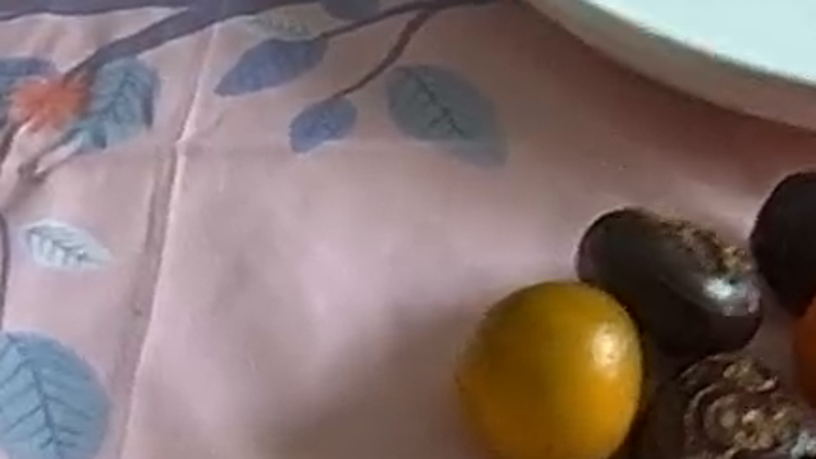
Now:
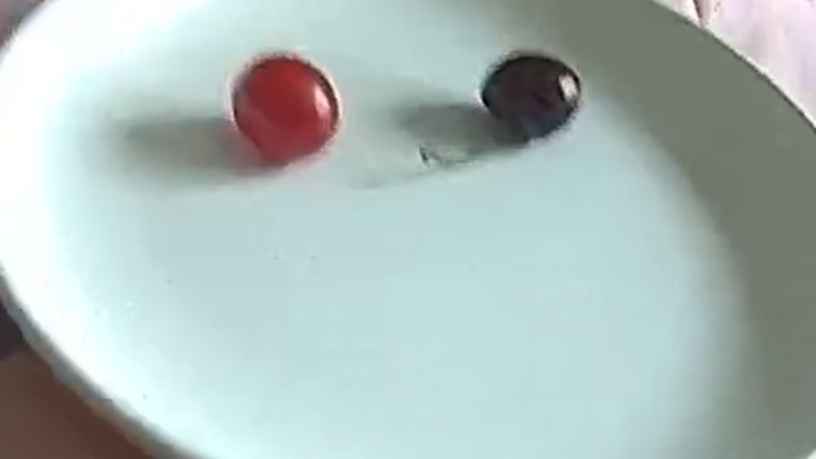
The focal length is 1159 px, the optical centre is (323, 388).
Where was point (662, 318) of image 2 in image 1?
out of view
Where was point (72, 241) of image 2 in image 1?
out of view
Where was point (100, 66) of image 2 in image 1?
out of view
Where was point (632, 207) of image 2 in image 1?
out of view
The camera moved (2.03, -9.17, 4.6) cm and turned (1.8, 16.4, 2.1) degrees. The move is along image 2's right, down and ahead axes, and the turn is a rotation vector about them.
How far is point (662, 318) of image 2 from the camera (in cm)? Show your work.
Same point in image 1: out of view, so can't triangulate
Depth ≈ 30.9 cm
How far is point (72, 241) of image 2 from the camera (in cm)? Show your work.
Same point in image 1: out of view, so can't triangulate
Depth ≈ 28.7 cm
